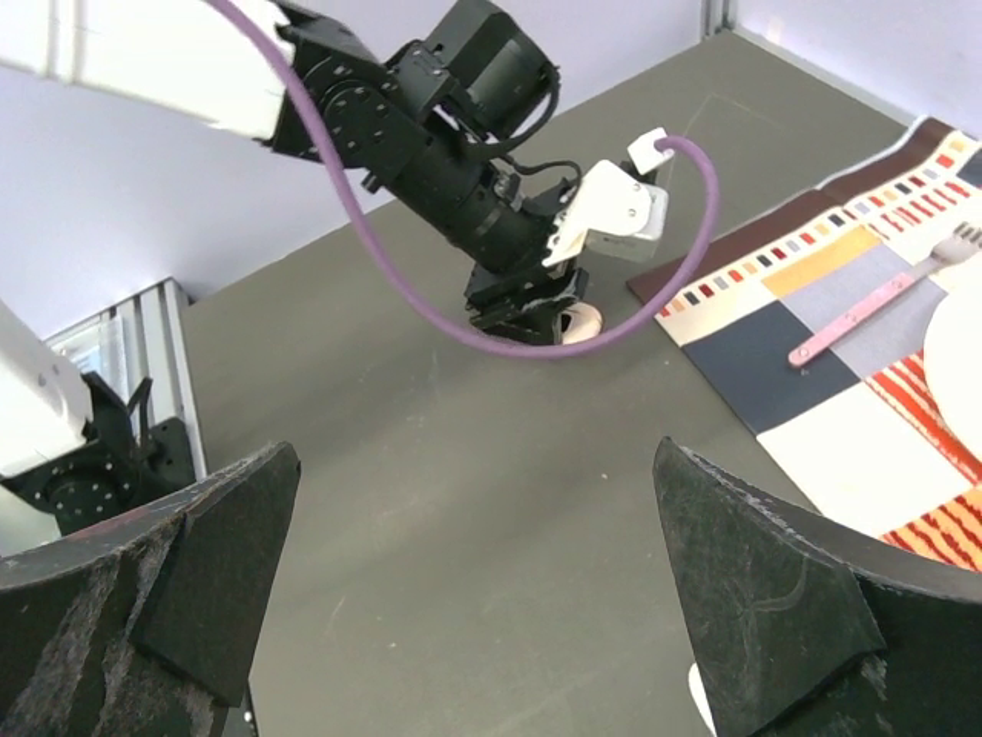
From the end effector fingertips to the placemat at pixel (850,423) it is 36.0 centimetres.
